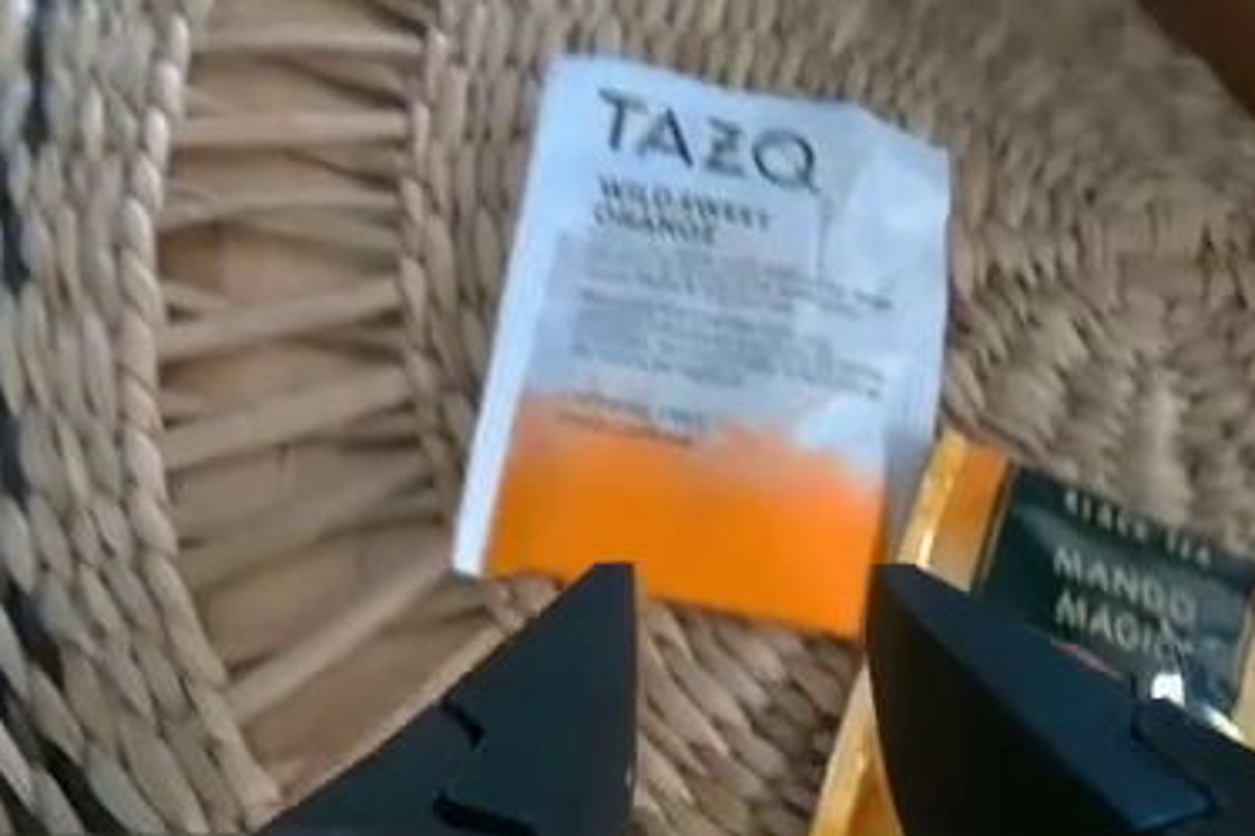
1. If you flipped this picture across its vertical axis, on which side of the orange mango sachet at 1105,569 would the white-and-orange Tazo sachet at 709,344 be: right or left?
right
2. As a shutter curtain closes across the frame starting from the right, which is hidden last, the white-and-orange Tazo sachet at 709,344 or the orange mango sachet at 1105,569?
the white-and-orange Tazo sachet
